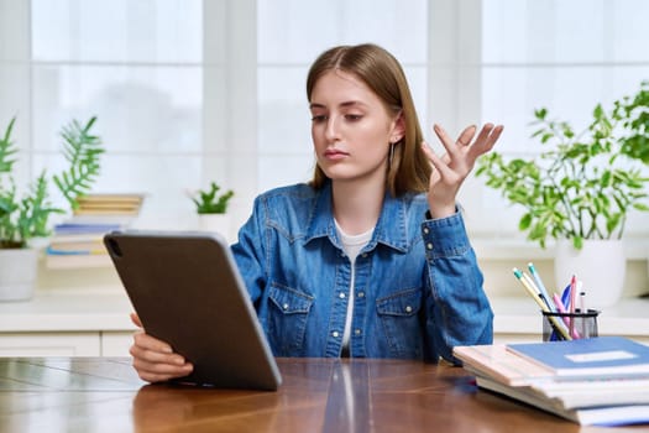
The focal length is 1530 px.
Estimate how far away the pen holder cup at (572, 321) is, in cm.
208.6
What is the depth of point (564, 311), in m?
2.123
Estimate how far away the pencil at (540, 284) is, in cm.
216.4
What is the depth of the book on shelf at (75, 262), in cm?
325.4
